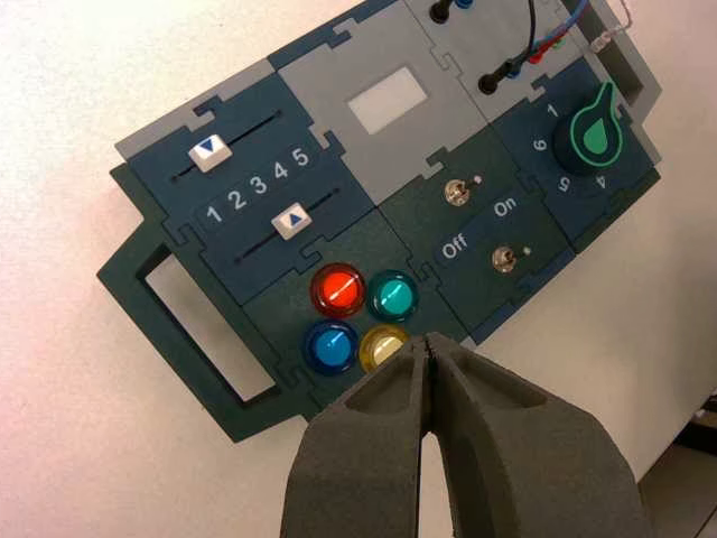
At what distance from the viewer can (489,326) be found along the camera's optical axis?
313 mm

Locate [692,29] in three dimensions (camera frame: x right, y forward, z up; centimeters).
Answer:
(35.3, 48.4, 25.3)

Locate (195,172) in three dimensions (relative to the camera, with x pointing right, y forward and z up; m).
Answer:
(-0.091, 0.279, 0.054)

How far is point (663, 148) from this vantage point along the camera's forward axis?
46.3cm

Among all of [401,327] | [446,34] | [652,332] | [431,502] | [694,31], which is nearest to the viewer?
[401,327]

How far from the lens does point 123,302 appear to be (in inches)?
10.46

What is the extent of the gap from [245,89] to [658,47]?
16.98 inches

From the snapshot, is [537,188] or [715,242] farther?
[715,242]

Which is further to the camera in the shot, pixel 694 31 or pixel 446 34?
pixel 694 31

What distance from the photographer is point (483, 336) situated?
0.31 metres

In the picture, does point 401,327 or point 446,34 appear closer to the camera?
point 401,327

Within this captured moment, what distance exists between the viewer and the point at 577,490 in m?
0.07

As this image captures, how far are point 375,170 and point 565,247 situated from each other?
14.3 cm

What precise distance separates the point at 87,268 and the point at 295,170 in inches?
6.31

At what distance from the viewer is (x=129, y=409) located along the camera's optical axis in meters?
0.33

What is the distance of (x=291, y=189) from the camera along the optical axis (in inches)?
11.46

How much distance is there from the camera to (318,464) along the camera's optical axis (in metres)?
0.07

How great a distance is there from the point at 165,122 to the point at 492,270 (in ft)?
0.71

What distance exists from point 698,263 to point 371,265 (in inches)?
14.58

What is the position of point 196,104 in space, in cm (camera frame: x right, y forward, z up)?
(-9.1, 28.2, 9.3)

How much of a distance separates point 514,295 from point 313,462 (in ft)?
0.89

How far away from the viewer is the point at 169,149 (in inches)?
10.89

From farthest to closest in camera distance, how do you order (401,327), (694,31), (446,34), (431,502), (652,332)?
(694,31) > (652,332) > (431,502) > (446,34) > (401,327)
